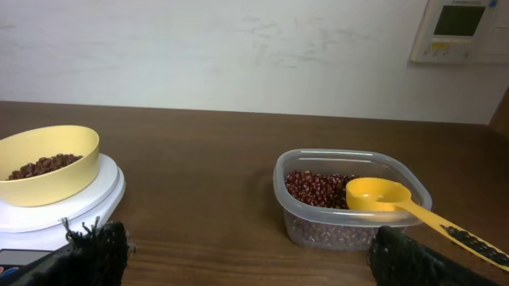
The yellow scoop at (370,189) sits 250 mm from the gripper's fingertips.
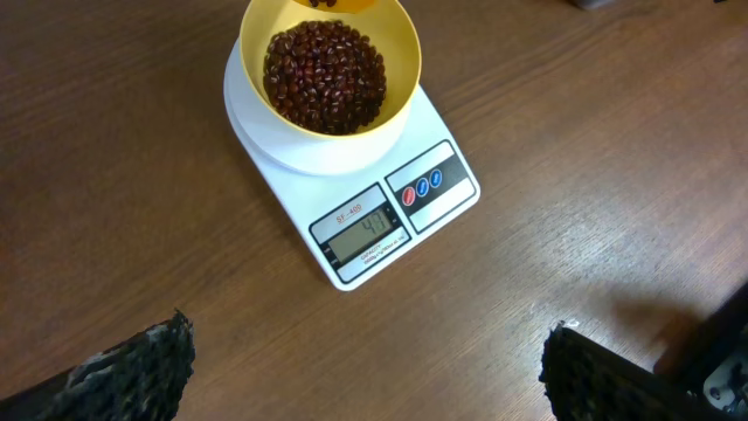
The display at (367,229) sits 213 mm from the gripper's fingertips.
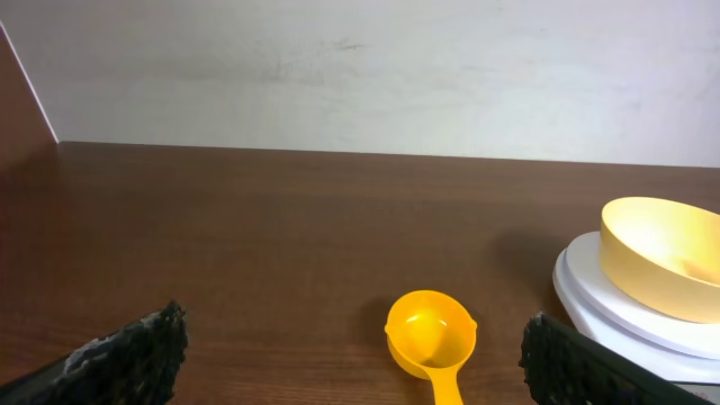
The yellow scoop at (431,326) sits 217 mm from the gripper's fingertips.
